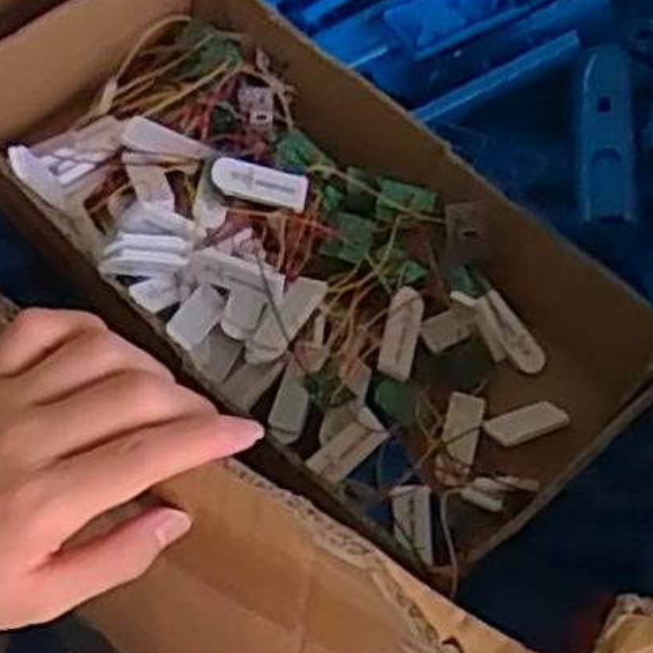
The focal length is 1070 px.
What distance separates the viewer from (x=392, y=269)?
663 millimetres

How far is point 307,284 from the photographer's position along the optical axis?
24.70 inches

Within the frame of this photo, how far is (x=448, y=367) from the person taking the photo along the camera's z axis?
0.66 meters

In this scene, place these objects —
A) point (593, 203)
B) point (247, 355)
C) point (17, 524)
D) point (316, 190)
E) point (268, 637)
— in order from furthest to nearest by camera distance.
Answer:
point (593, 203) > point (316, 190) > point (247, 355) > point (268, 637) > point (17, 524)

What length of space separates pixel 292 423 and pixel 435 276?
0.475 ft

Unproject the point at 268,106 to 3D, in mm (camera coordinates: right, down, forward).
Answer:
(-39, -143, 722)

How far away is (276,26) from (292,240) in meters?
0.16

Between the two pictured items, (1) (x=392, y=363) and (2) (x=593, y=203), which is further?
(2) (x=593, y=203)

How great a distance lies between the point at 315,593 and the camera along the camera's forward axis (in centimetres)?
38.4

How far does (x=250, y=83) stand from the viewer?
2.355ft

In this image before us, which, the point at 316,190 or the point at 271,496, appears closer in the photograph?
the point at 271,496

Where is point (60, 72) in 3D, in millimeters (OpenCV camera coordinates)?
(-176, -166, 722)

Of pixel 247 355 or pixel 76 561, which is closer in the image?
pixel 76 561

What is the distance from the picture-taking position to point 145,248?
604 millimetres

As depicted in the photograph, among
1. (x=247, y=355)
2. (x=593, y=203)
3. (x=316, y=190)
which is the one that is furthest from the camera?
(x=593, y=203)

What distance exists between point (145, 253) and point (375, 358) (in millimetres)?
144

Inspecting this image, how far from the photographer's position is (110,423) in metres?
0.36

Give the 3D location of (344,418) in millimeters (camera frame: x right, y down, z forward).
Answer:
(10, 52, 596)

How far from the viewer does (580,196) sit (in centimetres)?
77.2

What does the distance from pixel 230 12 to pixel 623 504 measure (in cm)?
42.3

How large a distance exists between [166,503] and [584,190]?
482 mm

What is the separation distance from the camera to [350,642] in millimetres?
401

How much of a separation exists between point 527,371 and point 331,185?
0.17m
